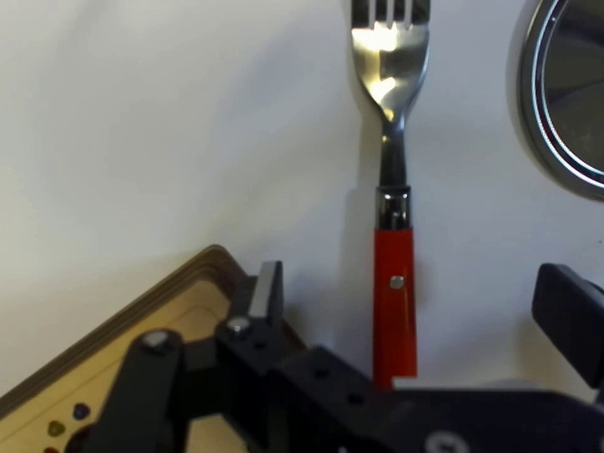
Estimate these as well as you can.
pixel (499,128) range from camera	6.5 inches
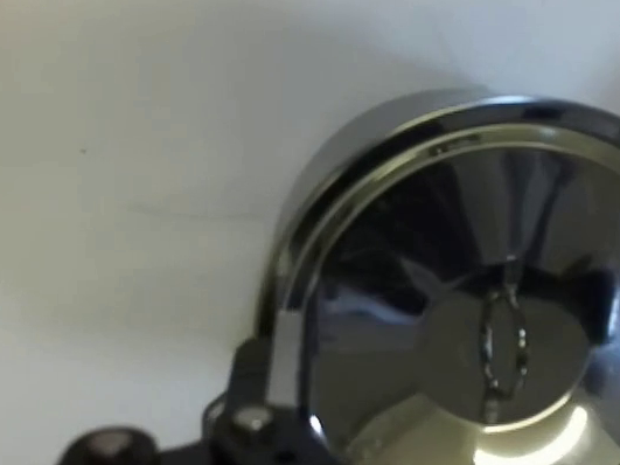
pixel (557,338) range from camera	6.8 inches
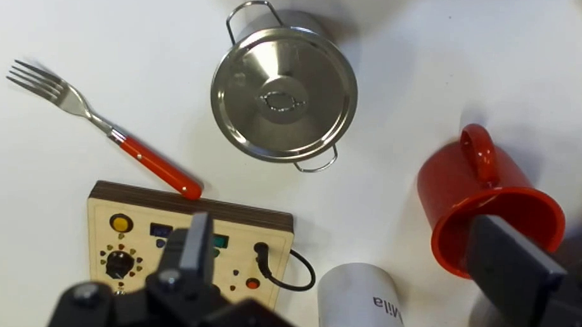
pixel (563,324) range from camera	3.9 inches
